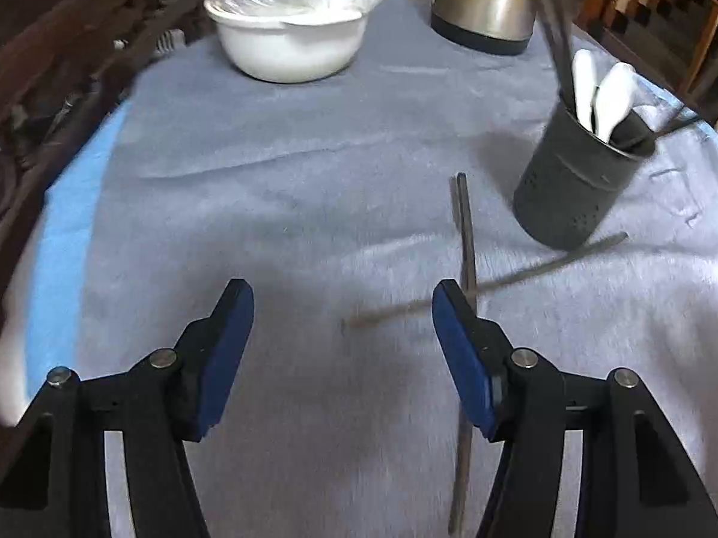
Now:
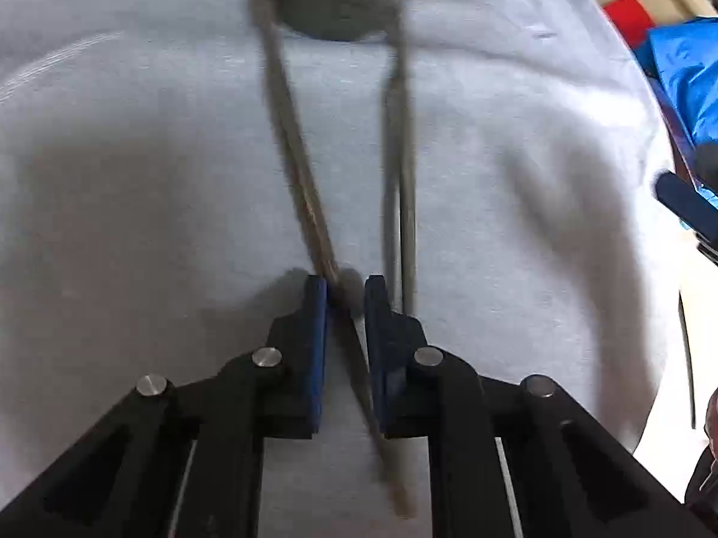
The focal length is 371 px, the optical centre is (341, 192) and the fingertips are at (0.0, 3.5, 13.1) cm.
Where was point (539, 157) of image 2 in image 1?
[682, 324]
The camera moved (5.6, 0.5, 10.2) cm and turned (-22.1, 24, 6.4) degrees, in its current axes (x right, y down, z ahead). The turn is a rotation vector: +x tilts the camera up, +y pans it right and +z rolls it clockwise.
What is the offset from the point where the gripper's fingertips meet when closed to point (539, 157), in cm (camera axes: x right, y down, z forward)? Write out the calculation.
Match in image 1: (682, 324)
Lens distortion: too large to triangulate
Estimated depth ≈ 20.6 cm
Right of the camera ≈ 12.4 cm
Down from the camera ≈ -2.2 cm
From the fingertips = (right, down, depth) - fingertips = (12.4, -2.2, 20.6) - (0.0, 3.5, 13.1) = (12.4, -5.7, 7.5) cm
Between the fingers? no
